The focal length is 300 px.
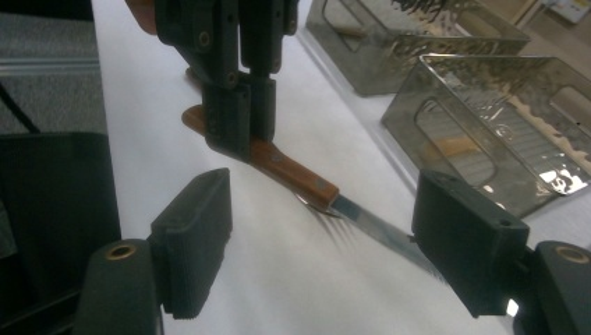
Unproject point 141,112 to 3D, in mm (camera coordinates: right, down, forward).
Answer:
(-121, -44, 239)

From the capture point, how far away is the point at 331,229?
220mm

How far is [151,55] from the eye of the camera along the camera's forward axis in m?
0.284

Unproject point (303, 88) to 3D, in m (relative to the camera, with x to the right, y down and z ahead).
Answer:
(0.009, -0.083, 0.319)

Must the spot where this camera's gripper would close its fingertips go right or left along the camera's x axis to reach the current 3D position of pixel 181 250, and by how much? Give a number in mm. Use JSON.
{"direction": "left", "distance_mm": 33}

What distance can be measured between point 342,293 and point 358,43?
0.819 feet

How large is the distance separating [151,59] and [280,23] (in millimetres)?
184

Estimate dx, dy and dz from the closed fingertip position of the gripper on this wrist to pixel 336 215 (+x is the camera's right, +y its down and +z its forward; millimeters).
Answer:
(22, 29, 115)

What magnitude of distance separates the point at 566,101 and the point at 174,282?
49.7cm

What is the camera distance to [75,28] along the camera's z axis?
1.206m

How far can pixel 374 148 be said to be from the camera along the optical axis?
0.290 meters

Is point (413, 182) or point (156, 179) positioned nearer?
point (156, 179)

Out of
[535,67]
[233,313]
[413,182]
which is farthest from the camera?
[535,67]

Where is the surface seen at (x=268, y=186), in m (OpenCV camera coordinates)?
(-0.020, 0.014, 0.228)

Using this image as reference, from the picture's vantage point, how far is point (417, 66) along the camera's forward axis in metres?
0.265

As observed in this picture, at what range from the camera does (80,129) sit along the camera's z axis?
94.2 centimetres

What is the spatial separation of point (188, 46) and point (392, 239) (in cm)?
19.2

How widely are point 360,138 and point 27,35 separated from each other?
1.409 metres

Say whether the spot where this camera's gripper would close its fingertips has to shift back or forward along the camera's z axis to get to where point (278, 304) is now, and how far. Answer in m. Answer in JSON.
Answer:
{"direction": "forward", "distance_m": 0.065}

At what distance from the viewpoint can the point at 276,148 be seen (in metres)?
0.164

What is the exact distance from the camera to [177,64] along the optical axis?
0.286 m

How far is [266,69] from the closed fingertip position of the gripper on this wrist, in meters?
0.076

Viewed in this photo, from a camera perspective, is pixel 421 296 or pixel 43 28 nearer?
pixel 421 296

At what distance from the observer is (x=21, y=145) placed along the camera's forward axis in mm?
326

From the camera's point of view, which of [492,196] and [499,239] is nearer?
[499,239]

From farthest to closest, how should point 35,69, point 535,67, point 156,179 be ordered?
point 35,69, point 535,67, point 156,179

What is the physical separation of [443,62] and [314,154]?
15.5 cm
